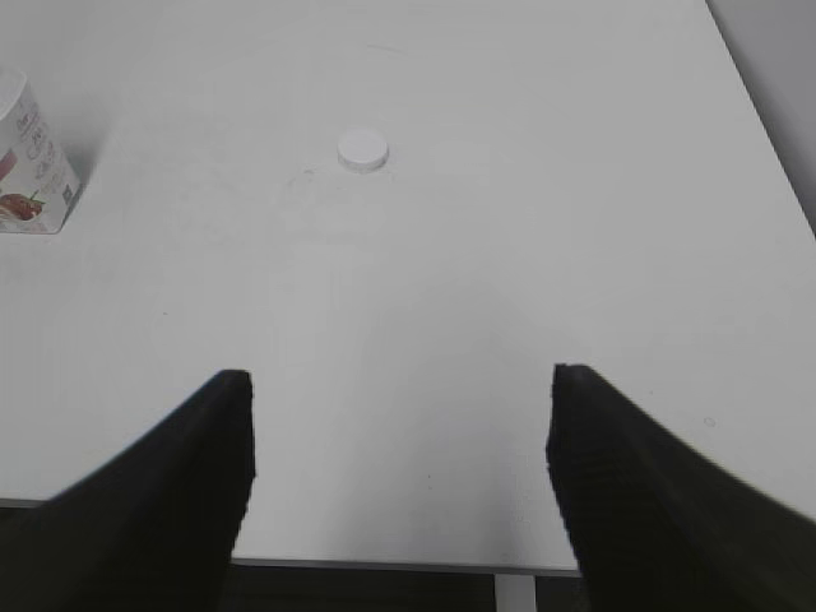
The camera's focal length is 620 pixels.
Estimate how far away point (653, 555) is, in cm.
7.8
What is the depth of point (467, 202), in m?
0.447
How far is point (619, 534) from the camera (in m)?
0.090
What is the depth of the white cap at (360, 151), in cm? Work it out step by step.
True span ~ 3.7 cm
Edge pixels: (338, 151), (388, 151)
Apparent span = 388 - 338 = 50 px
Depth = focal length * true span / apparent span = 620 * 3.7 / 50 = 45.9 cm
